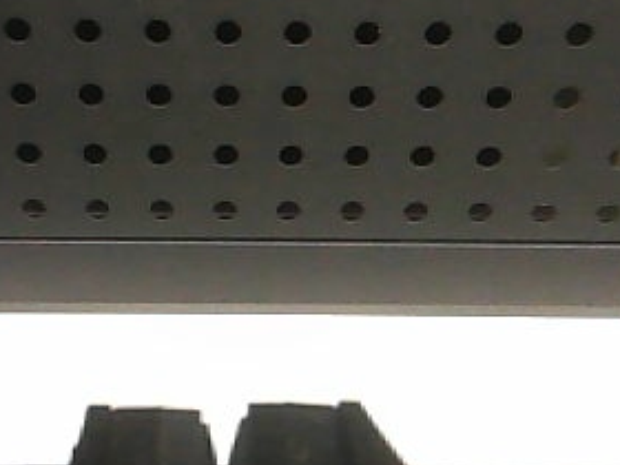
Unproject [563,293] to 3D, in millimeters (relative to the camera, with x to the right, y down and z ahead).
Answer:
(67, 16, 299)

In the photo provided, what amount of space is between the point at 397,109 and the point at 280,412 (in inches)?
6.38

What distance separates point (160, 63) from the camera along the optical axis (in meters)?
0.26

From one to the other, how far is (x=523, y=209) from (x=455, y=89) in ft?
0.13

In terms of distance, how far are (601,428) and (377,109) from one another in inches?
3.97

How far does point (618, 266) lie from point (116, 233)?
0.13 meters

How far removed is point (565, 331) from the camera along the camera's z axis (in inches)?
11.64

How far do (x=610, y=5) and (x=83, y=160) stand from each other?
0.13 metres

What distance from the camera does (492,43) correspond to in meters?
0.26

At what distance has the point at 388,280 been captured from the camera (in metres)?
0.29

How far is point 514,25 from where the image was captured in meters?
0.26

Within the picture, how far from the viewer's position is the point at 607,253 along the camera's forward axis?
0.29m

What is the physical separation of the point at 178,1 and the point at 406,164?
6.9cm

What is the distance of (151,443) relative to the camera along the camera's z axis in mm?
106

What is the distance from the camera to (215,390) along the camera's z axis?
0.928ft

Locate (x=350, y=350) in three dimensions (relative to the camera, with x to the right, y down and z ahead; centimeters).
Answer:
(1.0, 3.1, 29.0)

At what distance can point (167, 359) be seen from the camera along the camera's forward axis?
0.28 meters

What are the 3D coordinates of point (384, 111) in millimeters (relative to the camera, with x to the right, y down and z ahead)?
(18, -29, 265)
